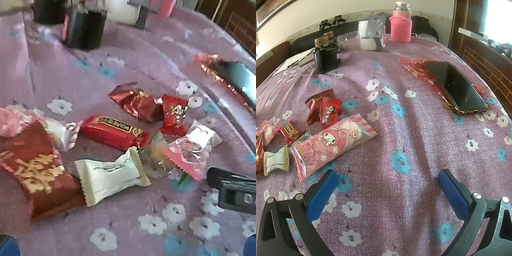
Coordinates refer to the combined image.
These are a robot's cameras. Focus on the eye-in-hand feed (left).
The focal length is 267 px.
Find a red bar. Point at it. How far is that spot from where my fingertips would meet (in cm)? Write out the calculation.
Where the fingertips would meet: pixel (131, 228), depth ≈ 13.1 cm
Red bar: pixel (113, 131), depth ≈ 23.0 cm
Forward = object depth − fingertip depth = 23.0 − 13.1 = 9.9 cm
Right of the fingertips ≈ -1.6 cm
Down from the fingertips ≈ -5.9 cm
Distance = √(forward² + right² + down²) = √(9.9² + (-1.6)² + (-5.9)²) = 11.6 cm
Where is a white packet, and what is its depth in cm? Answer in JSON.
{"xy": [112, 176], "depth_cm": 20.2}
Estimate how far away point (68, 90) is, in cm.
27.8
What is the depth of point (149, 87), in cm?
32.3
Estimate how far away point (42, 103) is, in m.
0.253
